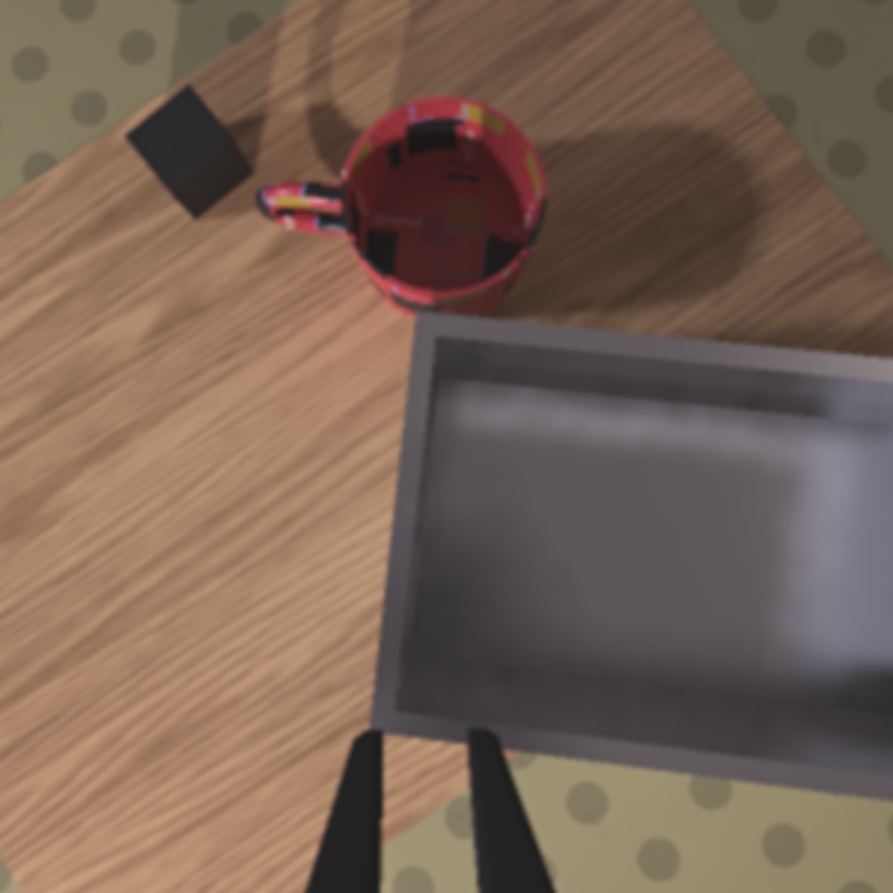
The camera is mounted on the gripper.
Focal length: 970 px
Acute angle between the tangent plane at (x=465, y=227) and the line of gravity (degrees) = 90°
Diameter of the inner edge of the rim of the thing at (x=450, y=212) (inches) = 3 inches
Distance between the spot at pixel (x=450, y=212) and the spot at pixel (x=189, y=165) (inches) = 4 inches
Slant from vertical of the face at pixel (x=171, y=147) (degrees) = 90°
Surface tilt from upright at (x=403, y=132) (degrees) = 1°
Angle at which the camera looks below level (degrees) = 87°
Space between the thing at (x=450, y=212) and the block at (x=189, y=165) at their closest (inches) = 1 inch
